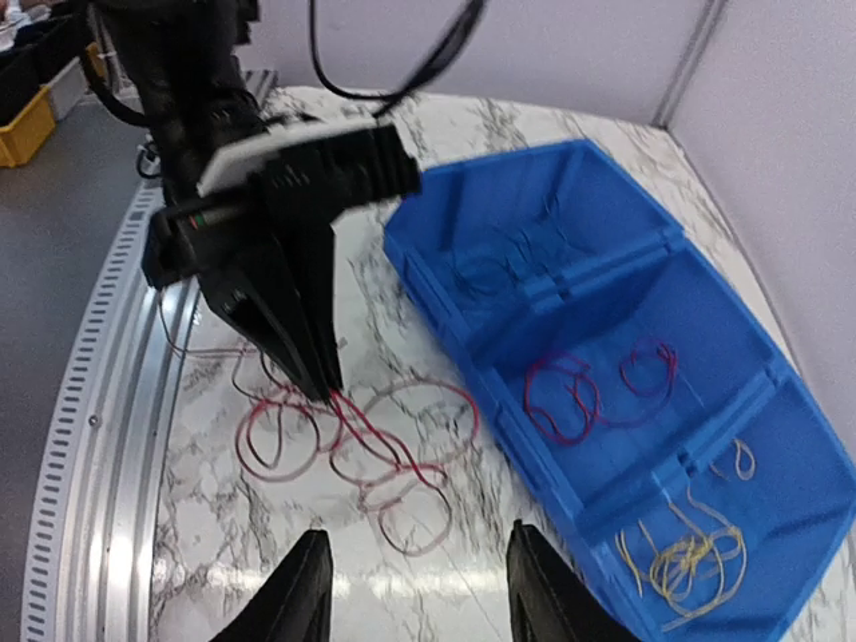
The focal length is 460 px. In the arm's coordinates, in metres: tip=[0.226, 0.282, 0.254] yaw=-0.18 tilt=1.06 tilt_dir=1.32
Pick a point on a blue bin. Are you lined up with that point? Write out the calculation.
Blue bin: at (500, 226)
Where the gripper would land if it went straight down: (376, 581)
Offset right in the picture ≈ 0.122 m
Offset up in the picture ≈ 0.343 m
Picture right, in the arm's axes = (cos(yaw), sin(yaw)) = (cos(-0.18), sin(-0.18)) = (0.984, -0.179)
Picture up, in the arm's axes = (-sin(yaw), cos(yaw)) = (0.179, 0.984)
Move = offset right · picture right + offset up · picture up = 0.122 · (0.984, -0.179) + 0.343 · (0.179, 0.984) = (0.181, 0.316) m
Target = tip + move = (0.226, 0.282) + (0.181, 0.316) = (0.407, 0.598) m
Length of the move = √(0.181² + 0.316²) = 0.364 m
Lined up (within 0.02 m)? 0.364 ≥ 0.02, so no
